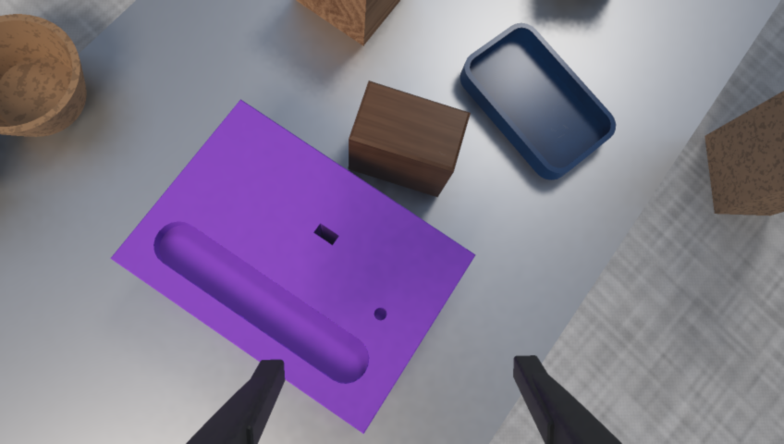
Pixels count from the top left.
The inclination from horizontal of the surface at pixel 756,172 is 90 degrees.
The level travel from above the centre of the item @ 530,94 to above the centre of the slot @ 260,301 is 15.5 centimeters.
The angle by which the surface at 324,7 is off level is 90 degrees.
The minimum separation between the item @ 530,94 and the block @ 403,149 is 2.4 centimeters.
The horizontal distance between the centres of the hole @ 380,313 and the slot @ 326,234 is 3.6 centimeters.
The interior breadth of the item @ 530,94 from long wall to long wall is 3.9 centimeters.
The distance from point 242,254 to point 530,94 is 15.6 centimeters.
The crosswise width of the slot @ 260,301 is 1.7 centimeters.
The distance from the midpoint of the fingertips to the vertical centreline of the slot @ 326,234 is 5.3 centimeters.
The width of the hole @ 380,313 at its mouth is 0.5 centimeters.
